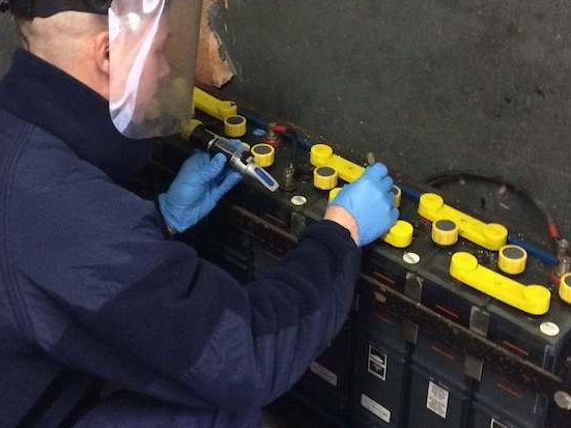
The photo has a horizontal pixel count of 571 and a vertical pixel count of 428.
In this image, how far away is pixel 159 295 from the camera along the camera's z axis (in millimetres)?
1036

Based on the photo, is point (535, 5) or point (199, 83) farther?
point (199, 83)

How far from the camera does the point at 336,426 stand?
163 centimetres

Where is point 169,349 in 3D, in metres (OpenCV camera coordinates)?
(-0.15, 0.17, 1.04)

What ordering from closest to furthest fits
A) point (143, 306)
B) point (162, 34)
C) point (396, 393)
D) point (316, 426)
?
point (143, 306) < point (162, 34) < point (396, 393) < point (316, 426)

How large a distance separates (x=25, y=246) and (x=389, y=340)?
656 millimetres

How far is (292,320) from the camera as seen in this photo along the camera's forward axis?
3.76 ft

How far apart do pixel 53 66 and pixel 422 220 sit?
64cm

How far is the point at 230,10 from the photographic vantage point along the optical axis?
1.79 metres

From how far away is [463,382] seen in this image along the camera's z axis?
51.9 inches

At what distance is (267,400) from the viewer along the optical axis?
3.82 feet

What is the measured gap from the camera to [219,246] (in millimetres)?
1629

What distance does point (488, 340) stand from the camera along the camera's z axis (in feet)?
3.97

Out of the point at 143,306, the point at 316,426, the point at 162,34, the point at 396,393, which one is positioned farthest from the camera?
the point at 316,426

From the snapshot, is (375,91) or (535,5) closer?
(535,5)

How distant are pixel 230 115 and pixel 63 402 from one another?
2.21 feet

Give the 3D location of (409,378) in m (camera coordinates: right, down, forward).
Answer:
(0.22, 0.29, 1.41)

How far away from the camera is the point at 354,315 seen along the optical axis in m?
1.44

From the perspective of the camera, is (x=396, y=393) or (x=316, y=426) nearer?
(x=396, y=393)

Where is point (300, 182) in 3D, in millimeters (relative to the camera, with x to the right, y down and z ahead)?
(27, -57, 1475)

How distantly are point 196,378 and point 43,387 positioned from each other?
236mm

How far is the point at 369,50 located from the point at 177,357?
76 cm

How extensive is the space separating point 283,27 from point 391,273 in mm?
638
